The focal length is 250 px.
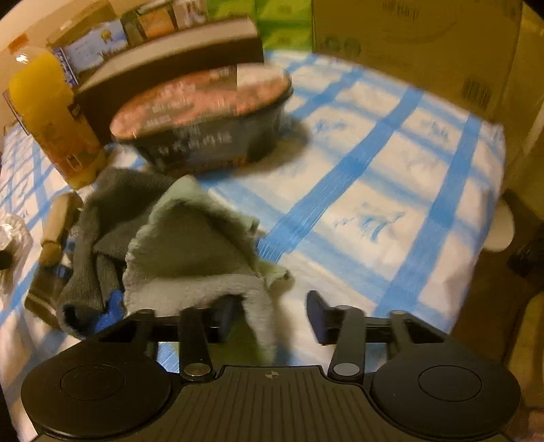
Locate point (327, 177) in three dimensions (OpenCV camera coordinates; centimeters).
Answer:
(6.1, -6.3, 26.8)

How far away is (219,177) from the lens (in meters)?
0.282

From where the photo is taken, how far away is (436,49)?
0.277m

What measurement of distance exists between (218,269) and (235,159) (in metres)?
0.167

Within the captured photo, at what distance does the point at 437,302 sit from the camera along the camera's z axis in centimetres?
18.0

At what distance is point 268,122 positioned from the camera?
0.801ft

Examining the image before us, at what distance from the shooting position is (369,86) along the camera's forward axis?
37.0 cm

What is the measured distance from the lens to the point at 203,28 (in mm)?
404

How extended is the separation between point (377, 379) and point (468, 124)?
453 millimetres

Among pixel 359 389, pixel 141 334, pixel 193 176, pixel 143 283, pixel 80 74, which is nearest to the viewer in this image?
pixel 359 389

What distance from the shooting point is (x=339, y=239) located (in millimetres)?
226

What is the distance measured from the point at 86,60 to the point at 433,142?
43.09 inches

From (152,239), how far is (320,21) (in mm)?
552

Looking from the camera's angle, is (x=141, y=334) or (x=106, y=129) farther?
(x=106, y=129)

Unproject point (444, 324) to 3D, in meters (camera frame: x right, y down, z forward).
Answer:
(0.150, 0.077, 0.173)

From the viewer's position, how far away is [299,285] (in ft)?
0.683

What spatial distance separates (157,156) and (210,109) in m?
0.083

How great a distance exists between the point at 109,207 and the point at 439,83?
535 millimetres

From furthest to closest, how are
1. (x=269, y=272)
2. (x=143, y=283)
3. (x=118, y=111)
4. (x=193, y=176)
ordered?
(x=118, y=111), (x=193, y=176), (x=269, y=272), (x=143, y=283)

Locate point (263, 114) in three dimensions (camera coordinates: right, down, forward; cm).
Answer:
(-0.8, -11.4, 22.2)

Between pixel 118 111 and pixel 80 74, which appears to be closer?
pixel 118 111

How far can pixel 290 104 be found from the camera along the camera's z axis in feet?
1.160

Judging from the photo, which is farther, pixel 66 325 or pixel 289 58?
pixel 289 58
